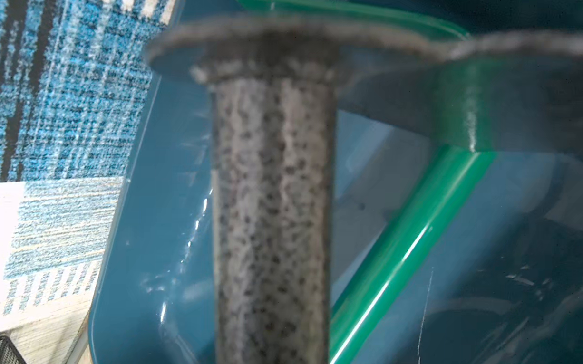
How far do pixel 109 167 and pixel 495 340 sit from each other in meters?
0.304

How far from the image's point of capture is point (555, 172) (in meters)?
0.153

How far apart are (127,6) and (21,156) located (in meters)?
0.124

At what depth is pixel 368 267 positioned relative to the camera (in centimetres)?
15.5

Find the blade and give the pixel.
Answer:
(538, 92)

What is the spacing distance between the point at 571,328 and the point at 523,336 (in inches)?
0.76

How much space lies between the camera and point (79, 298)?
1.310 feet

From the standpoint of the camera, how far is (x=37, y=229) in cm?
27.4

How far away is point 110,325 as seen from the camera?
267mm

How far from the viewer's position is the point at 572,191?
0.494 feet

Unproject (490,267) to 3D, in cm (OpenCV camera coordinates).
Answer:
(10.2, 4.1, 16.9)

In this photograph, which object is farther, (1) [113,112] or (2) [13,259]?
(2) [13,259]

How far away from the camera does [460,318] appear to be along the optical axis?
17.7 centimetres

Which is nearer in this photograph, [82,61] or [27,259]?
[82,61]

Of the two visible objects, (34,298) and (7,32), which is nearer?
(7,32)

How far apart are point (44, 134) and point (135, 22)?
0.098 metres

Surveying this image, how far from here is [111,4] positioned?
0.190 metres

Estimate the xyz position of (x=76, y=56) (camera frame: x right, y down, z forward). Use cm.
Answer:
(-13.5, -7.3, 19.7)
